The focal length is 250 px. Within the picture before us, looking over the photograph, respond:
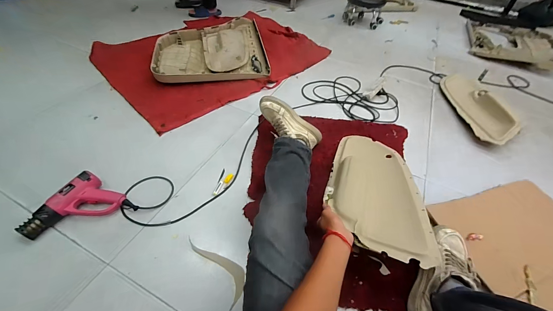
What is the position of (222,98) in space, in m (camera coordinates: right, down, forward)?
(-0.270, -0.282, 1.219)

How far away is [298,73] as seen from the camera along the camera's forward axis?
1.431 m

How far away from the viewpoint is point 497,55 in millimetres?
1743

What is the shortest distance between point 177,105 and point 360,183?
0.876 m

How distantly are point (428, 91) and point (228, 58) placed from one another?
1141 millimetres

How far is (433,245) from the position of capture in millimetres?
595

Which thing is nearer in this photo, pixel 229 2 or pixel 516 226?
pixel 516 226

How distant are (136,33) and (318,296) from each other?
6.679ft

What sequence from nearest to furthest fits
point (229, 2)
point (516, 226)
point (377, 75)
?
point (516, 226)
point (377, 75)
point (229, 2)

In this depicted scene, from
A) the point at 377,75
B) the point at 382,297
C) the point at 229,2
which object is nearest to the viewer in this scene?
the point at 382,297

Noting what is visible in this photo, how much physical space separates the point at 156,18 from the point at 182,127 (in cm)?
135.4

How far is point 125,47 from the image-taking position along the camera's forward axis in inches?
52.31

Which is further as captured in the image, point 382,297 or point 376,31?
point 376,31

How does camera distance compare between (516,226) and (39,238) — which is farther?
(516,226)

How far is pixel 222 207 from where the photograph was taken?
0.807 m

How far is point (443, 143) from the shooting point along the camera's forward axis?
3.581 feet

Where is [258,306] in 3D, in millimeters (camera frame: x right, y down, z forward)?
(-33, 282, 458)

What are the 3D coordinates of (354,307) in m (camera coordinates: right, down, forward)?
(0.203, 0.398, 0.642)

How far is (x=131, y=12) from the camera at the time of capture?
1906mm

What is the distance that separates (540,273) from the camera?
29.52 inches

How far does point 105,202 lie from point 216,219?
1.166 feet

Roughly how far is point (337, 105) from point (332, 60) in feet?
1.585

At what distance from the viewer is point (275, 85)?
1.319 meters
